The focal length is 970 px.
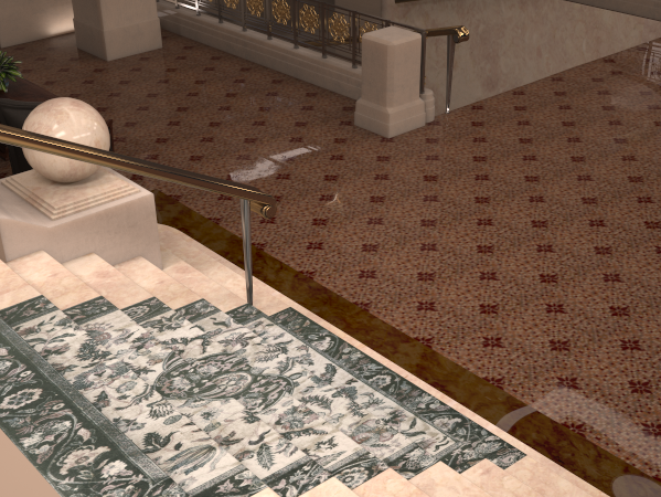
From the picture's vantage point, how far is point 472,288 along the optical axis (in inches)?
246

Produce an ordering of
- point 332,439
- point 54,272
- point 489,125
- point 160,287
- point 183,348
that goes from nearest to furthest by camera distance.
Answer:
point 332,439 < point 183,348 < point 54,272 < point 160,287 < point 489,125

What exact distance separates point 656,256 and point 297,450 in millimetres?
3704

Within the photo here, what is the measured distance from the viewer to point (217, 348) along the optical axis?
464 cm

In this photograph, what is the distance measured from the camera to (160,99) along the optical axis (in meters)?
9.52

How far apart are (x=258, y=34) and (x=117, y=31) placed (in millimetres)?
1539

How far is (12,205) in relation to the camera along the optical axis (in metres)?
5.46

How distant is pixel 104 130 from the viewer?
559 centimetres

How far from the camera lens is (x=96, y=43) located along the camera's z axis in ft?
35.1

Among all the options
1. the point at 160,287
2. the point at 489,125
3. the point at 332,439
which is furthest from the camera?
the point at 489,125

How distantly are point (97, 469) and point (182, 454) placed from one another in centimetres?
38

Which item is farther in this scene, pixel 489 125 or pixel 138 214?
pixel 489 125

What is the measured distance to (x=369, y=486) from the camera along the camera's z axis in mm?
3770

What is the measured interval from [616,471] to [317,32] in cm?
1849

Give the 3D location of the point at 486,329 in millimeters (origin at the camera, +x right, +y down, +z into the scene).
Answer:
(926, 487, 5829)

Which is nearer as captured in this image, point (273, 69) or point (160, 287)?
point (160, 287)

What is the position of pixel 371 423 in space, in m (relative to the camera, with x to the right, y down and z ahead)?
(0.18, 0.78, 4.32)

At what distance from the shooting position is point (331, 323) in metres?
5.92

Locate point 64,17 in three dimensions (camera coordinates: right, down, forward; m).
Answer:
(-3.13, -2.71, 11.56)

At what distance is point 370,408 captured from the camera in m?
4.67

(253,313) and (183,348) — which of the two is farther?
(253,313)

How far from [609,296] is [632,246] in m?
0.72

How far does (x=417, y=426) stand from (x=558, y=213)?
3120mm
